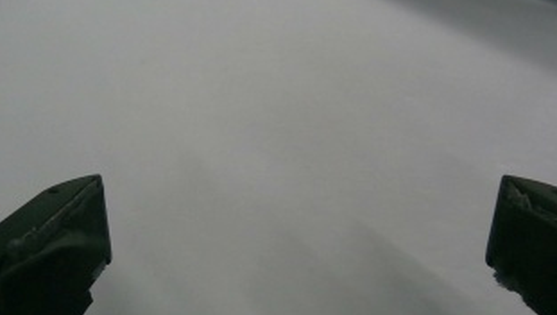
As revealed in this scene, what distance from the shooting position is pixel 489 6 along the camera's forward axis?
18.7 cm

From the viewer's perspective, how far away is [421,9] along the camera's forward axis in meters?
0.19

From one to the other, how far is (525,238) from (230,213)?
9.4 centimetres

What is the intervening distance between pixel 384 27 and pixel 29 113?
17.1cm

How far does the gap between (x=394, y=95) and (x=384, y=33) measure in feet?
0.12

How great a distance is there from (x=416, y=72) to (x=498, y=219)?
0.10 metres

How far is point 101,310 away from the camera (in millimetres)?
130

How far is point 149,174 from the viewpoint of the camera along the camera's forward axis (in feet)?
0.51

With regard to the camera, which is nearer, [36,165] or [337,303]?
[337,303]

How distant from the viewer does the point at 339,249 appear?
135 millimetres

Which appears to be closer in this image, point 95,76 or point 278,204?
point 278,204

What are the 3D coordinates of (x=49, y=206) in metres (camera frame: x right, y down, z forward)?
(-0.043, 0.009, 0.070)

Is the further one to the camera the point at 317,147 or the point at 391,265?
the point at 317,147

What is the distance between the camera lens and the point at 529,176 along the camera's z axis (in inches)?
5.66

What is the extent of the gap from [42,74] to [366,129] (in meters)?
0.16

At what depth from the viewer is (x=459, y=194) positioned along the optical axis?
142 millimetres

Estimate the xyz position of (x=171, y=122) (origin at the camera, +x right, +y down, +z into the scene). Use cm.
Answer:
(-4.7, -1.5, 16.8)

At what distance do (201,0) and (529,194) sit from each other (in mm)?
181

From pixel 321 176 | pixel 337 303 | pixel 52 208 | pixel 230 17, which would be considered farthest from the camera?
pixel 230 17

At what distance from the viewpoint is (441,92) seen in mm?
165

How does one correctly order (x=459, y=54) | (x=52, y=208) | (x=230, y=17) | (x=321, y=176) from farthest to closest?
1. (x=230, y=17)
2. (x=459, y=54)
3. (x=321, y=176)
4. (x=52, y=208)

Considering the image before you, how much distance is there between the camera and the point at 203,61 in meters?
0.18

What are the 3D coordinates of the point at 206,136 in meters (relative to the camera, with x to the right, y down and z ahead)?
(-0.030, -0.009, 0.163)
